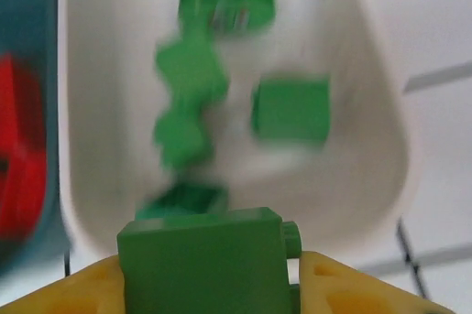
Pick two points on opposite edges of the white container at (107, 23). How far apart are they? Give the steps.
Real span ≈ 16.2 cm
Edges: (59, 92), (393, 83)
Span in pixels = √((393 − 59)² + (92 − 83)²) = 334 px
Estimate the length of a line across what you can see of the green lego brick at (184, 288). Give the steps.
Real span ≈ 3.4 cm
Edges: (125, 295), (287, 277)
Span in pixels = √((287 − 125)² + (295 − 277)²) = 163 px
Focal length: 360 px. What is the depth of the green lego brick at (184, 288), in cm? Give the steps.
Distance from the camera = focal length × real span / span in pixels = 360 × 3.4 / 163 = 7.5 cm
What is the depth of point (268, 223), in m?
0.080
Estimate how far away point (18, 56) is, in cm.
28.2
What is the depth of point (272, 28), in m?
0.248
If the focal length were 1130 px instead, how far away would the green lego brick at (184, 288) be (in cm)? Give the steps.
Distance from the camera = focal length × real span / span in pixels = 1130 × 3.4 / 163 = 23.6 cm
